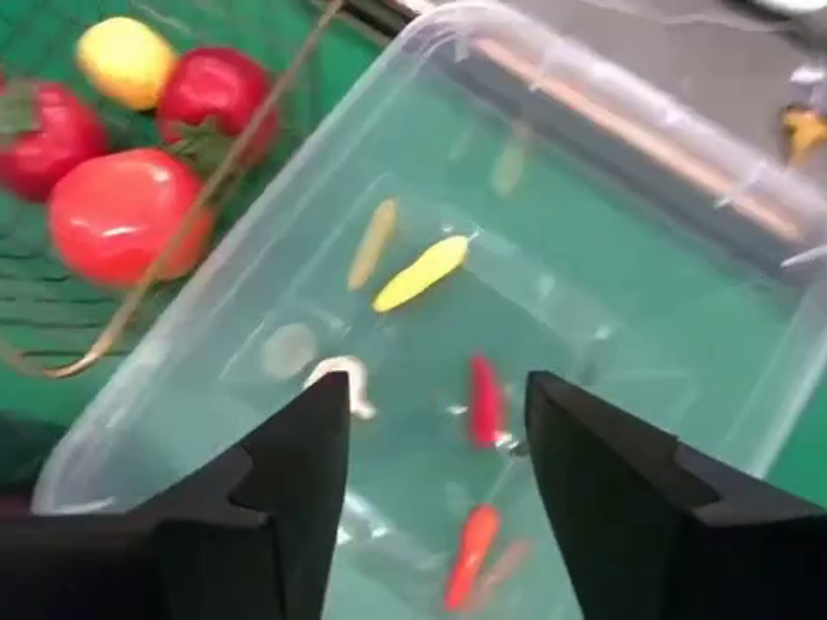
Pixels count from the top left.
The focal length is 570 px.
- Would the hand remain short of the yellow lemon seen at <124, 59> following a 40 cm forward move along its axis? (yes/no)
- no
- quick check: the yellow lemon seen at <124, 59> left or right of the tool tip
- Left, that's it.
